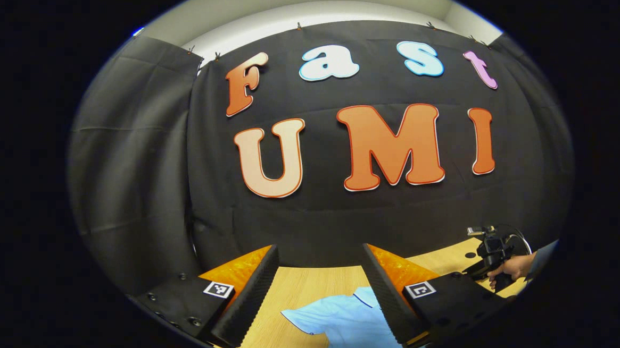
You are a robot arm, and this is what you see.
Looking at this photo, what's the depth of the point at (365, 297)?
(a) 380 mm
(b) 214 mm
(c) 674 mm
(a)
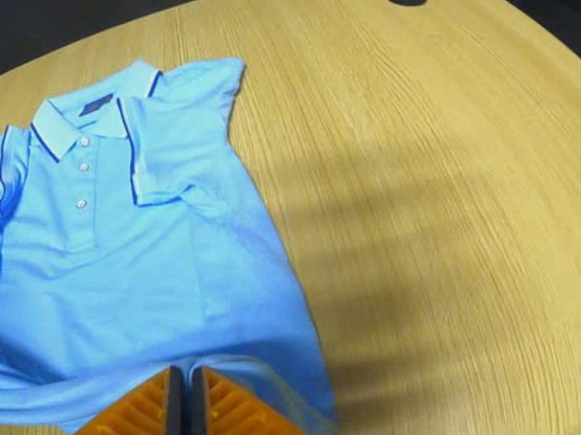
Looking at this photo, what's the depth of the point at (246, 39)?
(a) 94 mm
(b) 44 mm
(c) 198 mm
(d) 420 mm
(d)
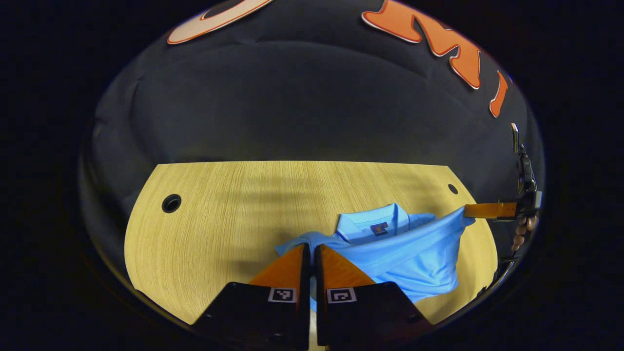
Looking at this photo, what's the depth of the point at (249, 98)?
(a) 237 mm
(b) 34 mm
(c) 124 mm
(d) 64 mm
(a)
